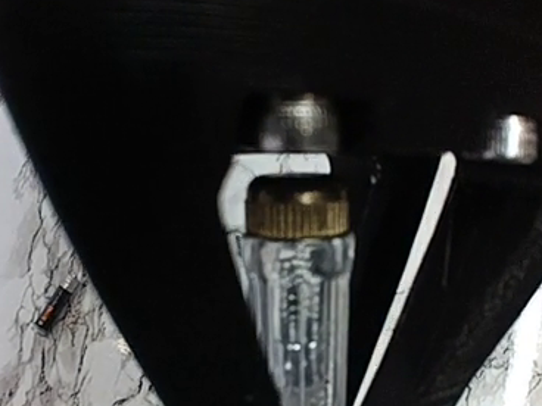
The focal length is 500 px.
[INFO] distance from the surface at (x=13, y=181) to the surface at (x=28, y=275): 78 mm
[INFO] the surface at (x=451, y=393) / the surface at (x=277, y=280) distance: 28 mm
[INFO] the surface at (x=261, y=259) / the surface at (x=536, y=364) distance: 236 mm
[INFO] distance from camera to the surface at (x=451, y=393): 59 mm
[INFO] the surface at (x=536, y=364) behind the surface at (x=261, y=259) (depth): 170 mm
